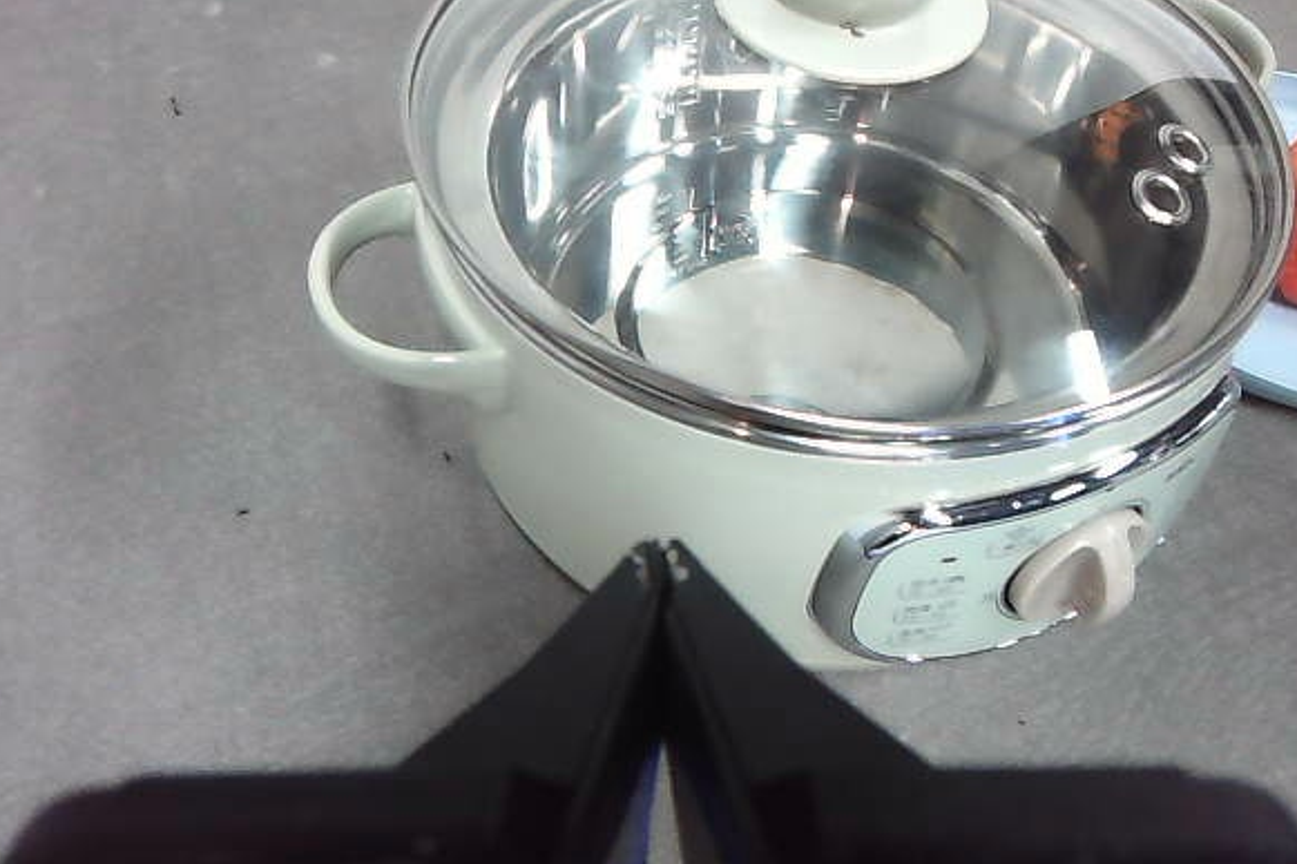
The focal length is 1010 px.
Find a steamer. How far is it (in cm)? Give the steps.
Pixel: (668, 481)
Edge pixels: (408, 70), (1221, 439)
Size in pixels = sqrt((1221 - 408)^2 + (439 - 70)^2) = 893 px
Physical size ≈ 23.3 cm
Depth = focal length * physical size / size in pixels = 1010 * 23.3 / 893 = 26.4 cm
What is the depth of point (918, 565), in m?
0.240
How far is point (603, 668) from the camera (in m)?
0.096
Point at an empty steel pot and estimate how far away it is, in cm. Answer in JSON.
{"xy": [798, 313], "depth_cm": 37.3}
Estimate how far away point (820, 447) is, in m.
0.218
